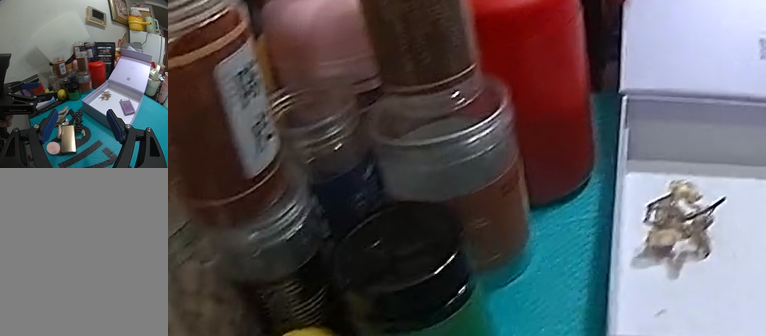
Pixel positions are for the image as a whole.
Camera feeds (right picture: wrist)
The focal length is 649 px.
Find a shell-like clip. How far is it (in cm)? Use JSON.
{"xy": [680, 222], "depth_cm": 39.5}
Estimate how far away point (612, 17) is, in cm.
50.2
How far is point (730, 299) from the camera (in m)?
0.377
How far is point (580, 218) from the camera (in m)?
0.441
